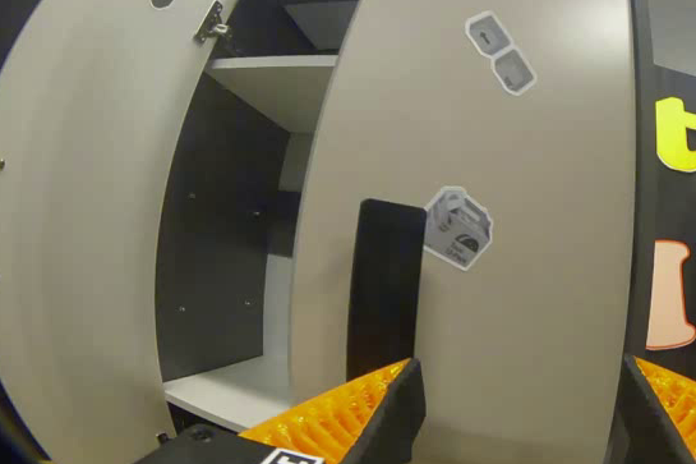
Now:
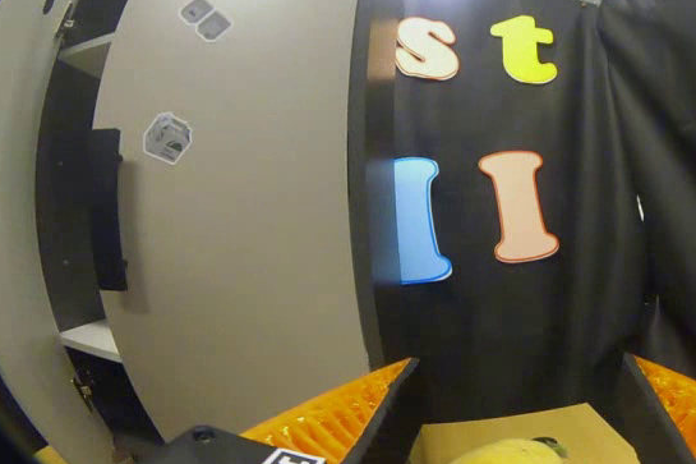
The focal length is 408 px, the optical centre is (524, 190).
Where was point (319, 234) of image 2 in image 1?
[601, 355]
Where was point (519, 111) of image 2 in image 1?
[669, 199]
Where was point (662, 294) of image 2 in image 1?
out of view
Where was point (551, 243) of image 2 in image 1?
[689, 332]
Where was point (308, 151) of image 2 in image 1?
[602, 264]
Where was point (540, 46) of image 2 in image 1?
[689, 132]
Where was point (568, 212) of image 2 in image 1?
out of view
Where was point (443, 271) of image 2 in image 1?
hidden
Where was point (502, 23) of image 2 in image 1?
[655, 104]
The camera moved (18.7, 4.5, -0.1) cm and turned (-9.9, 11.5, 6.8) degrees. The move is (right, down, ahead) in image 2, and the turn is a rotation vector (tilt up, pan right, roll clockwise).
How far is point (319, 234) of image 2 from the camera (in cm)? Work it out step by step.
Same point in image 1: (601, 355)
Lens distortion: too large to triangulate
Depth ~ 31.6 cm
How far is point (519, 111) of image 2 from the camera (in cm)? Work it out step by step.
Same point in image 1: (669, 199)
Lens distortion: too large to triangulate
Depth ~ 105.5 cm
